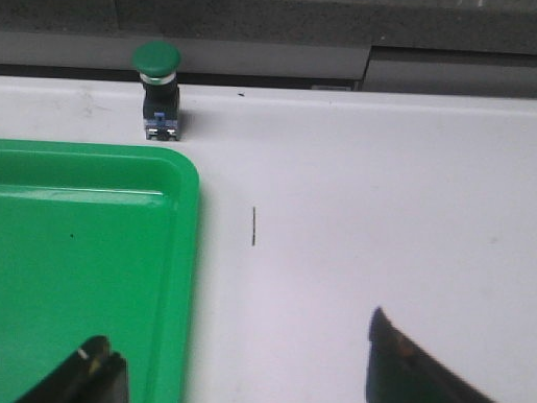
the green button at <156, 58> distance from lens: 399 millimetres
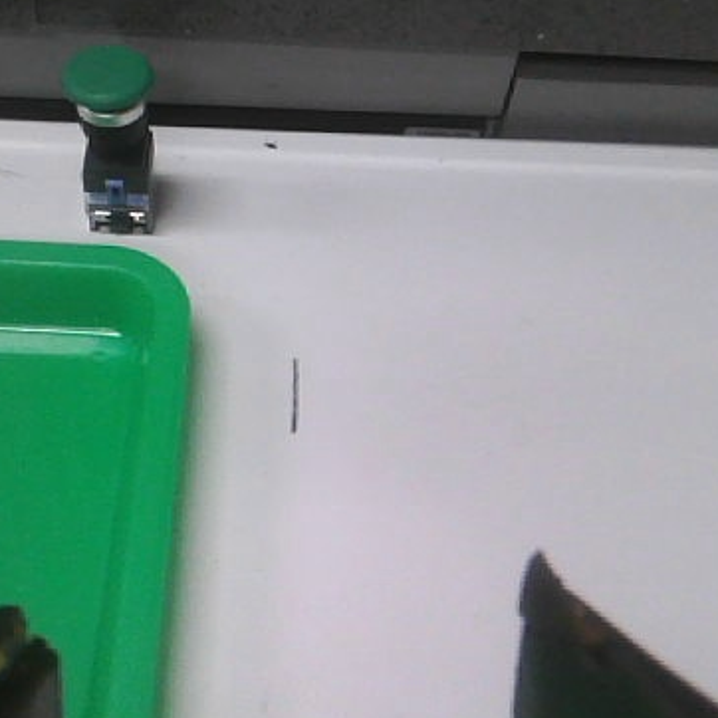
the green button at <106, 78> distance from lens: 397 millimetres
